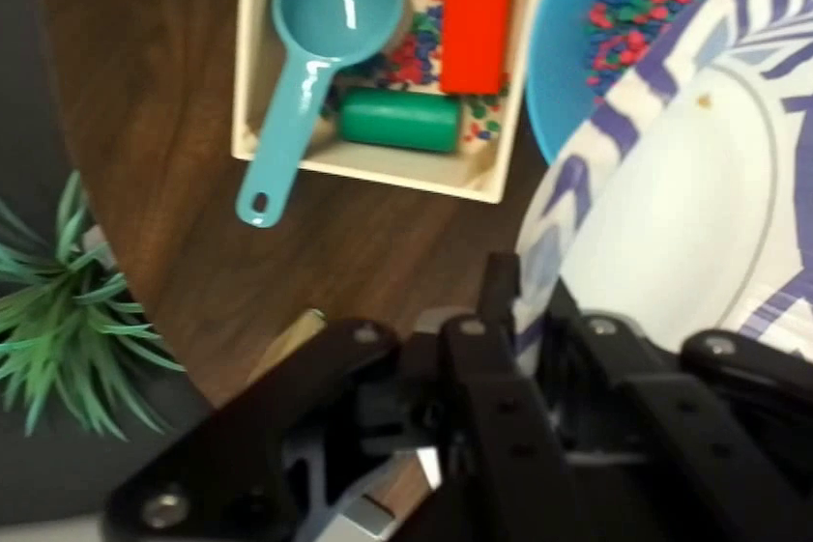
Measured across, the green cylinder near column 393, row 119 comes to 28 mm.
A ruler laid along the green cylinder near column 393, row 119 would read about 63 mm.
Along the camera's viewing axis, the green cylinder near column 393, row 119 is 364 mm out.
